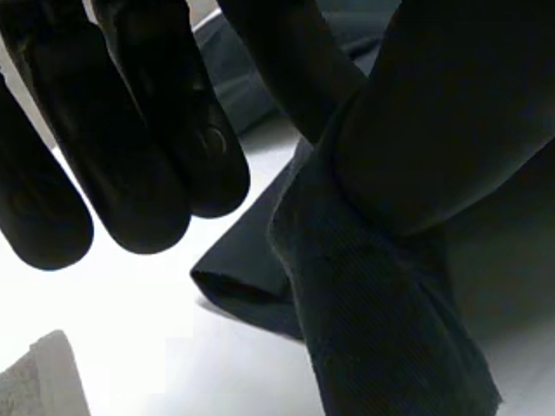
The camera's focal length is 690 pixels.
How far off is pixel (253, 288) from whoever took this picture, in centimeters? 30.5 centimeters
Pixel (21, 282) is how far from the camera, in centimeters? 44.8 centimeters
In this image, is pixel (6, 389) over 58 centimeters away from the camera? No
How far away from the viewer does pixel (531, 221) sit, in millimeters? 263 millimeters
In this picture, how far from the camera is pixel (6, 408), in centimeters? 32.1 centimeters
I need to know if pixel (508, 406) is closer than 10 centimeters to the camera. No
